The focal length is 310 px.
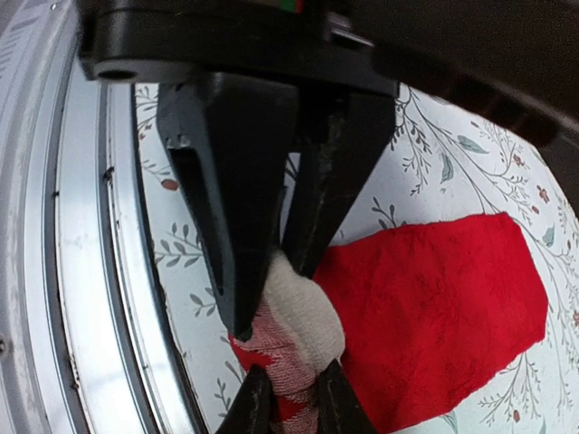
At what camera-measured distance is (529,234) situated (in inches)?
6.67

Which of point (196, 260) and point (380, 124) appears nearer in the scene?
point (380, 124)

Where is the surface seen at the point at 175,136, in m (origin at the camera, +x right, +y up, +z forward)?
(-0.035, 0.024, 0.087)

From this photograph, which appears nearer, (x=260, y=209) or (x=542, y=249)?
(x=260, y=209)

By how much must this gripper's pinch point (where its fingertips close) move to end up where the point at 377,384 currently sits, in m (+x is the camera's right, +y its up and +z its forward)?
(0.033, -0.015, 0.013)

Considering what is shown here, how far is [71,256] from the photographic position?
10.6cm

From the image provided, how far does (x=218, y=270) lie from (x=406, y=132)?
0.15 metres

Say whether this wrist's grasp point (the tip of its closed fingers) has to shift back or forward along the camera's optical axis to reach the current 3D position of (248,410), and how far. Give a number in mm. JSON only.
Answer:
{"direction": "back", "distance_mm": 30}

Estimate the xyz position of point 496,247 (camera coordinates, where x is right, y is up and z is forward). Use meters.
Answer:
(0.119, -0.019, 0.151)

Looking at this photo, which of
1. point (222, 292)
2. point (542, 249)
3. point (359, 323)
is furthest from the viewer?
point (542, 249)

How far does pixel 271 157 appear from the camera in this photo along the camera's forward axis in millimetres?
62

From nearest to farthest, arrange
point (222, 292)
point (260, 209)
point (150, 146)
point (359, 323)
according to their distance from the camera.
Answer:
point (260, 209) < point (222, 292) < point (359, 323) < point (150, 146)

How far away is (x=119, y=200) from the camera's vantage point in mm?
123

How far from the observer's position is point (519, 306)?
137 mm

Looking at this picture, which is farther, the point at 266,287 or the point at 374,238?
the point at 374,238

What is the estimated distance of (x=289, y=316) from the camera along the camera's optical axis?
0.275ft

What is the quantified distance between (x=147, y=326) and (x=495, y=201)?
20.9 centimetres

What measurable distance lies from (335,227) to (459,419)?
116 mm

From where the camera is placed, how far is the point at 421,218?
0.500ft

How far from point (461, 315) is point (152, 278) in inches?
5.51

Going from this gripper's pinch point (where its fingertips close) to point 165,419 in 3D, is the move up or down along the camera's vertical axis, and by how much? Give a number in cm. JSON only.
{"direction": "down", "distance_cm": 2.2}

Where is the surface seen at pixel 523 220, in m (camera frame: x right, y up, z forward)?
(0.163, -0.004, 0.174)

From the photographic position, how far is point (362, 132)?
0.235 ft

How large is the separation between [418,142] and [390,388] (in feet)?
0.47

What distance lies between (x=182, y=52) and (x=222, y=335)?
0.316 feet

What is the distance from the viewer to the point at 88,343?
0.09m

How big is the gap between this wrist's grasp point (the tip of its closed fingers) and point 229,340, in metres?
0.03
